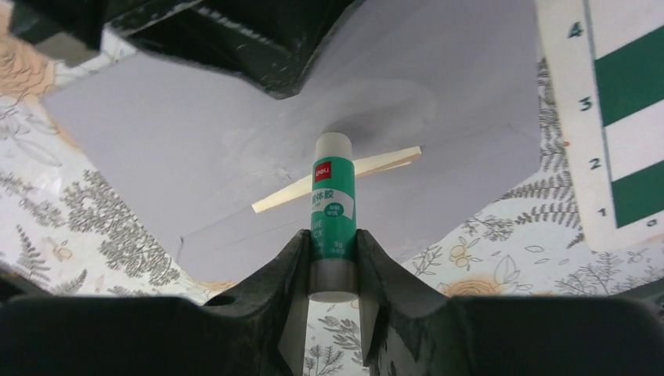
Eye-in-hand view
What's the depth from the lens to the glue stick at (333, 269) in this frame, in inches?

~4.9 in

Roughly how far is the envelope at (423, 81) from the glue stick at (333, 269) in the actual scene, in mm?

~96 mm

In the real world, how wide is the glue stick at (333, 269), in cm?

~1.8 cm

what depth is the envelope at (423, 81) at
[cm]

~15.8 cm

